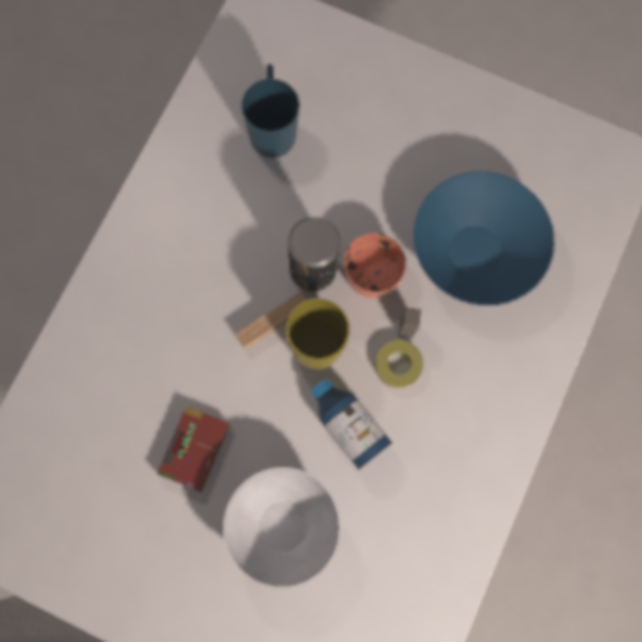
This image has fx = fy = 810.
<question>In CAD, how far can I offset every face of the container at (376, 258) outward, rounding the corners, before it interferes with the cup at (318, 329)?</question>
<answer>about 1.9 inches</answer>
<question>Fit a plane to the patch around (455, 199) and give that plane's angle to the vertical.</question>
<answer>about 47 deg</answer>
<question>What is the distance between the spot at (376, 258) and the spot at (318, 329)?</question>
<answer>about 5.1 inches</answer>
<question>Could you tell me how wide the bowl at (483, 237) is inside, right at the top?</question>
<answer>about 7.2 inches</answer>
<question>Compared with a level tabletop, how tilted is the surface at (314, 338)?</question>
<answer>about 0 deg</answer>
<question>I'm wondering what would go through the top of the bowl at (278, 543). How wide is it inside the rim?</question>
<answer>about 5.5 inches</answer>
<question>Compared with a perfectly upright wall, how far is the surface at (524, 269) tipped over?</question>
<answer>about 47 deg</answer>
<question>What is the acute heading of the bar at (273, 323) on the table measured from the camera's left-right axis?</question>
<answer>about 35 deg</answer>
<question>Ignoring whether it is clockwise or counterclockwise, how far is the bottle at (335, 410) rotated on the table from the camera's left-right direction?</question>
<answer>about 52 deg</answer>
